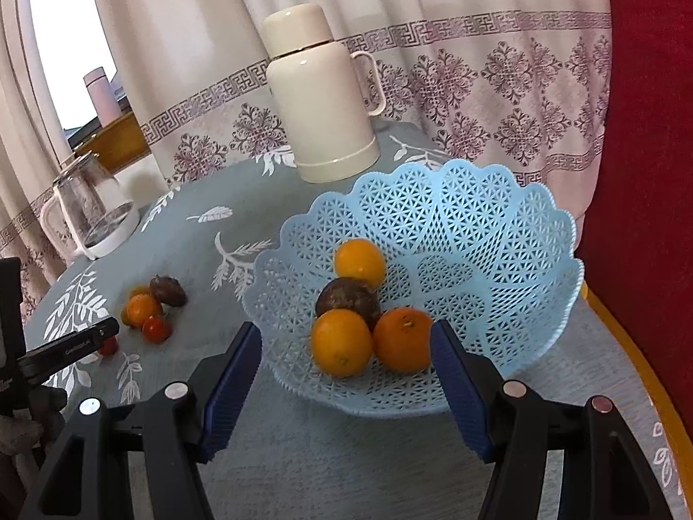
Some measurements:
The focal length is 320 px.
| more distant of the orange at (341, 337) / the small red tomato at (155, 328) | the small red tomato |
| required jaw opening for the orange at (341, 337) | 0.034 metres |
